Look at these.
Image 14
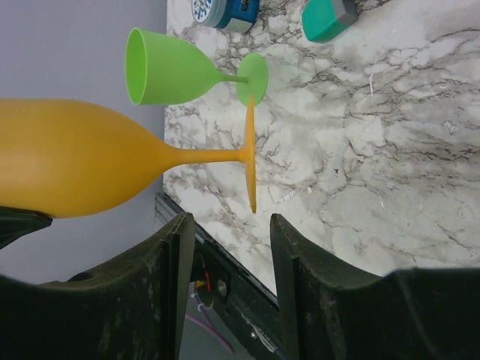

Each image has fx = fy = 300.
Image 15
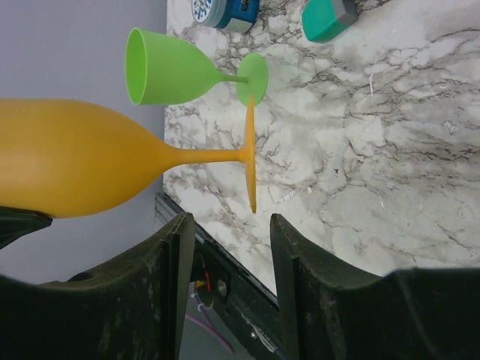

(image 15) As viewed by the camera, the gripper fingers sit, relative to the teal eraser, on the left.
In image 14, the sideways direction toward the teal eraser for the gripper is right.
